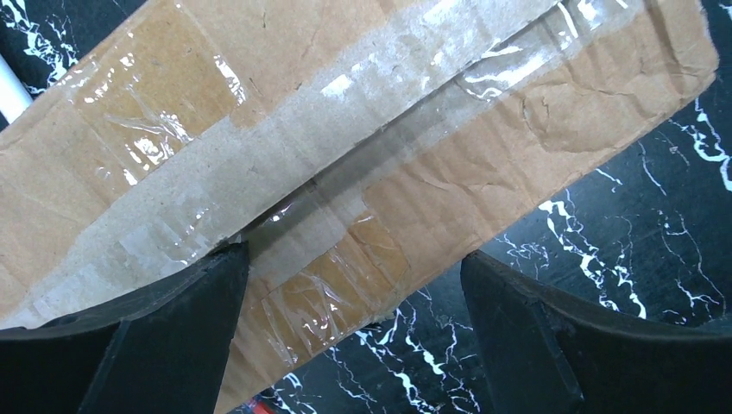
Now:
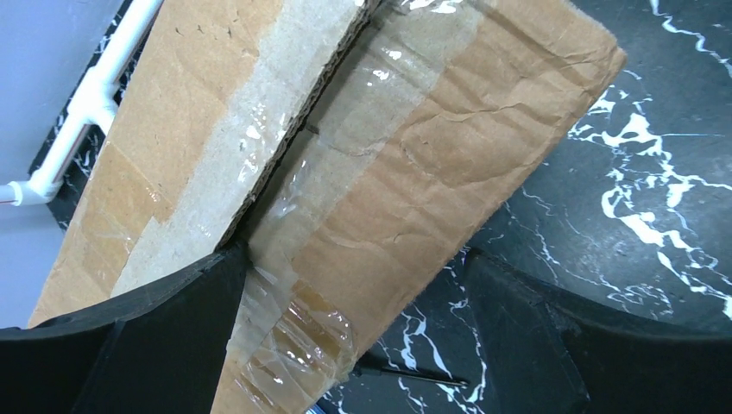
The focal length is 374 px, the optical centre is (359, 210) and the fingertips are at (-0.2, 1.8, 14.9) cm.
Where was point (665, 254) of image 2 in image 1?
[552, 219]
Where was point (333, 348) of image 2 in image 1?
[383, 284]
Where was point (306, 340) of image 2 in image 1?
[354, 274]
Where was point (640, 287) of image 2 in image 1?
[530, 245]
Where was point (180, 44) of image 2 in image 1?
out of view
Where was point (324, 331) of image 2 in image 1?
[376, 267]
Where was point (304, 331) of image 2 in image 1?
[354, 265]
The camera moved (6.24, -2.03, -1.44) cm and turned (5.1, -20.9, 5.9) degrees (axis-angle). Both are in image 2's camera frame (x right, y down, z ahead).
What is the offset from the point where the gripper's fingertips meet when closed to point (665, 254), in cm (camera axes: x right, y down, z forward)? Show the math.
Same point in image 1: (552, 219)
Lens distortion: small
With the camera's turn undone = (552, 219) rotated by (-5.1, 20.9, -5.9) degrees = (781, 226)
Shift in x = 781 - 665 = 116 px
Pixels from centre = 781 - 359 = 422 px
Depth = (focal length * move right - pixels from centre * move ahead) / shift = (374 * 6.24 - 422 * (-1.44)) / 116 = (2333.76 - (-607.68)) / 116 = 2941.44 / 116 = 25.4 cm
Right of the camera ~ 21.1 cm
Down from the camera ~ 3.0 cm
From the fingertips = (right, down, depth) - fingertips = (21.1, 3.0, 25.4) - (-0.2, 1.8, 14.9) = (21.3, 1.2, 10.5) cm
Is that point where the fingertips would close? no
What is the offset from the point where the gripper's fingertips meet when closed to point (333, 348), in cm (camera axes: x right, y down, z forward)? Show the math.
Same point in image 1: (383, 284)
Lens distortion: small
With the camera's turn undone = (383, 284) rotated by (-5.1, 20.9, -5.9) degrees = (543, 318)
Shift in x = 543 - 333 = 210 px
Pixels from centre = 543 - 359 = 184 px
Depth = (focal length * move right - pixels from centre * move ahead) / shift = (374 * 6.24 - 184 * (-1.44)) / 210 = (2333.76 - (-264.96)) / 210 = 2598.72 / 210 = 12.4 cm
Right of the camera = (x - centre x) * depth / focal length = (333 - 359) * 12.4 / 374 = -0.9 cm
Down from the camera = (y - centre y) * depth / focal length = (348 - 210) * 12.4 / 374 = 4.6 cm
From the fingertips = (right, down, depth) - fingertips = (-0.9, 4.6, 12.4) - (-0.2, 1.8, 14.9) = (-0.7, 2.8, -2.5) cm
Is that point where the fingertips would close? maybe
